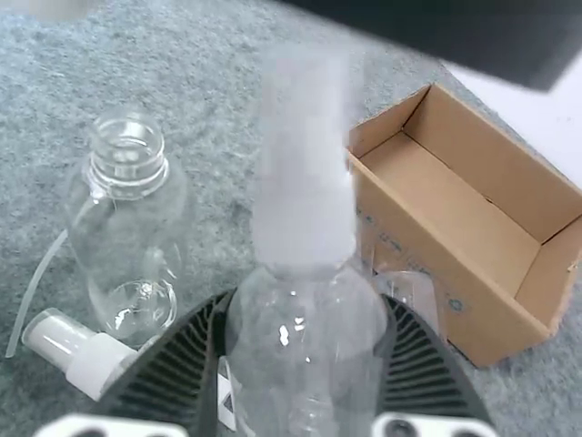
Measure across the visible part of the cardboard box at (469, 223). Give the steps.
Real size ≈ 15.7 cm
Edge pixels: (362, 123), (563, 311)
Apparent size = √((563 − 362)² + (311 − 123)²) = 275 px
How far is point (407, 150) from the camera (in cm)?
33.2
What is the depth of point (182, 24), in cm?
32.2
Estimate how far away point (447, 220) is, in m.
0.298
